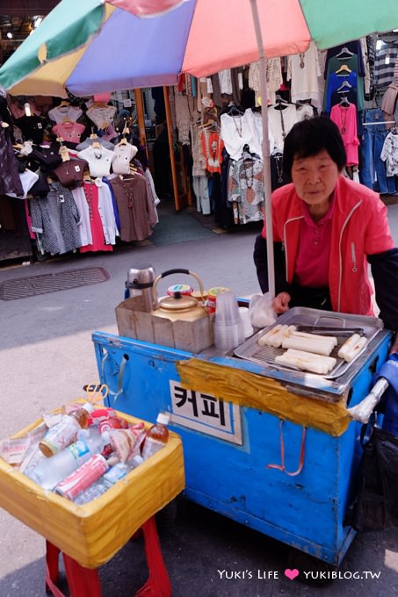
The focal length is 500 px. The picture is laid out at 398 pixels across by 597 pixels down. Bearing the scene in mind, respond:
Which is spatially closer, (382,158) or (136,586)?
(136,586)

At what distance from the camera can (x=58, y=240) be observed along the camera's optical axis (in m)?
7.35

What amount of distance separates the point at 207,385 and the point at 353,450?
0.62 meters

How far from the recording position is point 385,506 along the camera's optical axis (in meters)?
1.86

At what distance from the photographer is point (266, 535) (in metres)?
2.37

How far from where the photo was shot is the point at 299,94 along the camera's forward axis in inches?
328

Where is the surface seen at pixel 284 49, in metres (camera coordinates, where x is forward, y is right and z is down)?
(2.55, 0.44, -1.28)

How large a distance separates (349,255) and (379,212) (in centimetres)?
24

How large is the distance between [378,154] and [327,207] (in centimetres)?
785

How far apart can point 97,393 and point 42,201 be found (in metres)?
5.51

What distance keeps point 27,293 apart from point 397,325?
515 centimetres

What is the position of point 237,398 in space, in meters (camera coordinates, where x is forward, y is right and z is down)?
(1.95, 0.15, 0.39)

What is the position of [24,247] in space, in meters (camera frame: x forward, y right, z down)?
(7.60, -2.67, -0.78)

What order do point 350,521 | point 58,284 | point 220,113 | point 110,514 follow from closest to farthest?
point 110,514
point 350,521
point 58,284
point 220,113

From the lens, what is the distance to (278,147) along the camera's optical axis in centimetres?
820

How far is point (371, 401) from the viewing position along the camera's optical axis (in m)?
1.73

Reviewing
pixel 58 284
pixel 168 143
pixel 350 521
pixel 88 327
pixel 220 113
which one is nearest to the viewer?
pixel 350 521

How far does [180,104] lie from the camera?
30.0 ft

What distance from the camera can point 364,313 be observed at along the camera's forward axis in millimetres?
2582

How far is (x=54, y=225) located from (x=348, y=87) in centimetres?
550

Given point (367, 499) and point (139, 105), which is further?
point (139, 105)

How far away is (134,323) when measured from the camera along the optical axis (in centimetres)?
227
